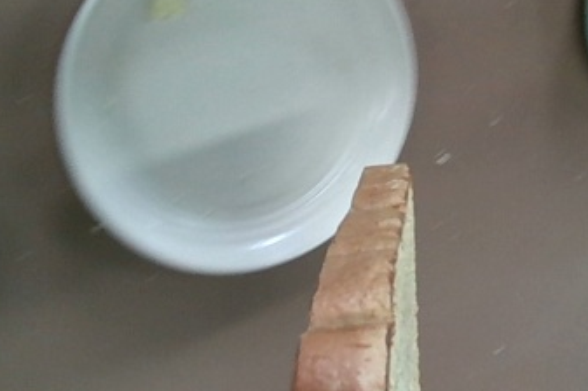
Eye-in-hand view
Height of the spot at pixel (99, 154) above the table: 16 millimeters
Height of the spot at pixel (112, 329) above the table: 0 millimeters
